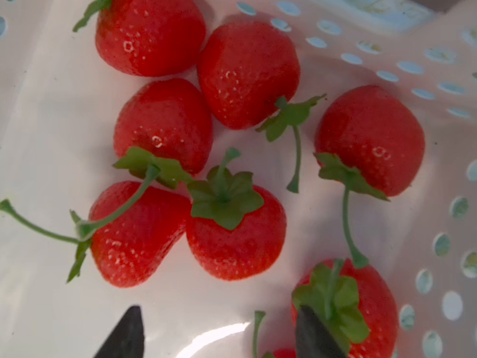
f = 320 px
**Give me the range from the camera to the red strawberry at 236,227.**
4.6 in

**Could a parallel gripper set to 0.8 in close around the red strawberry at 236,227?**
Nope

